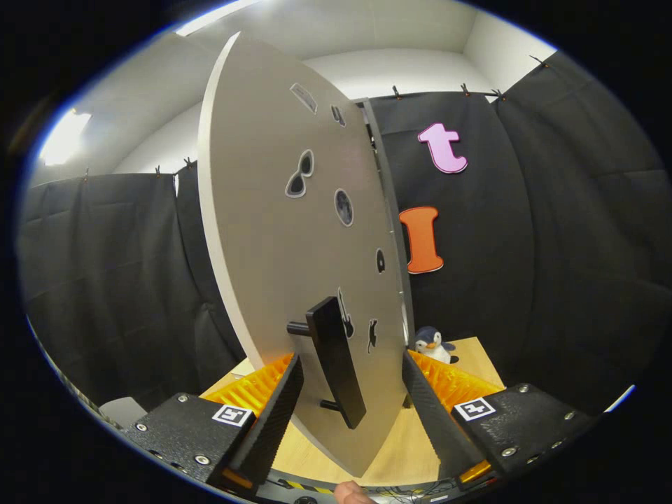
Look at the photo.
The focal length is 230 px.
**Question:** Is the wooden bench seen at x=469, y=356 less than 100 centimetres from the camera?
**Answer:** yes

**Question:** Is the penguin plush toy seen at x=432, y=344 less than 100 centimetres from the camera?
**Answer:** yes

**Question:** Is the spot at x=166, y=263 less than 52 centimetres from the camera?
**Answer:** no

